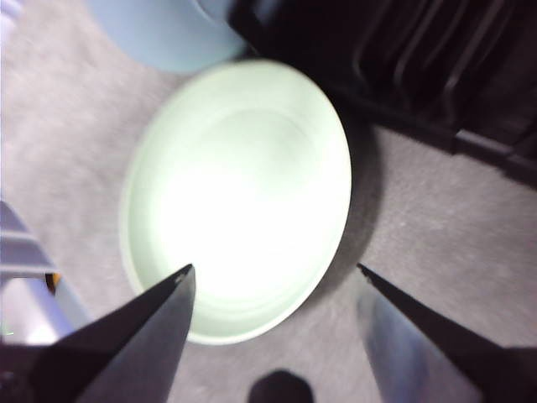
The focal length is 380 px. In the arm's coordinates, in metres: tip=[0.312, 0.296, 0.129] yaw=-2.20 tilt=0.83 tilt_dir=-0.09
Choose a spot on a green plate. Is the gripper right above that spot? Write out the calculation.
Green plate: pixel (239, 192)
Spot straight below the gripper: (367, 295)
Gap right in the image: about -0.095 m
Gap up in the image: about 0.079 m
Image right, in the arm's axes = (cos(yaw), sin(yaw)) = (cos(-2.20), sin(-2.20)) = (-0.589, -0.808)
Image up, in the arm's axes = (-sin(yaw), cos(yaw)) = (0.808, -0.589)
Move = gap right * image right + gap up * image up = -0.095 * (-0.589, -0.808) + 0.079 * (0.808, -0.589) = (0.120, 0.030) m
Target = tip + move = (0.312, 0.296) + (0.120, 0.030) = (0.432, 0.326) m
Distance to move = sqrt(0.120^2 + 0.030^2) = 0.124 m
Lined up (within 0.02 m)? 0.124 >= 0.02, so no
